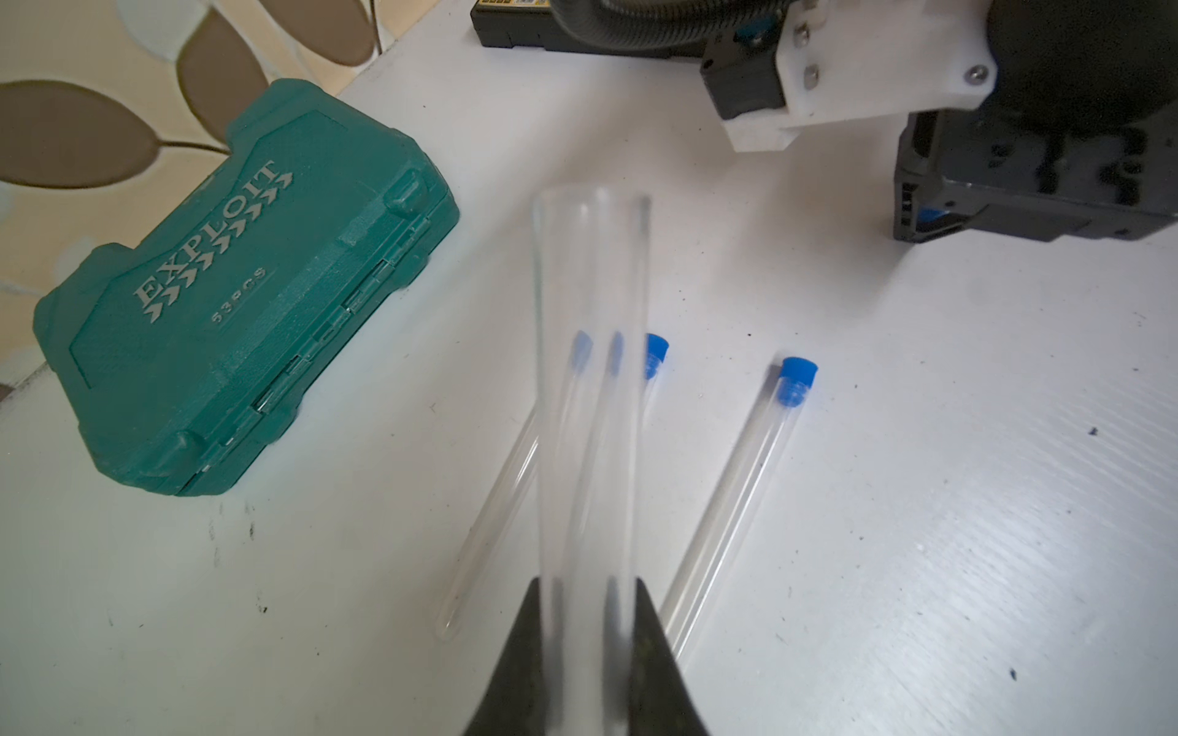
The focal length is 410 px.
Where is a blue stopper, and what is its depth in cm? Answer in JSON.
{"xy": [799, 371], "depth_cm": 20.1}
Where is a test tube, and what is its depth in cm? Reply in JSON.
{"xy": [726, 522], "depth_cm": 19.3}
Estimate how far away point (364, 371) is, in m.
0.263
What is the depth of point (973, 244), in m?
0.215
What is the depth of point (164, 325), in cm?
23.6
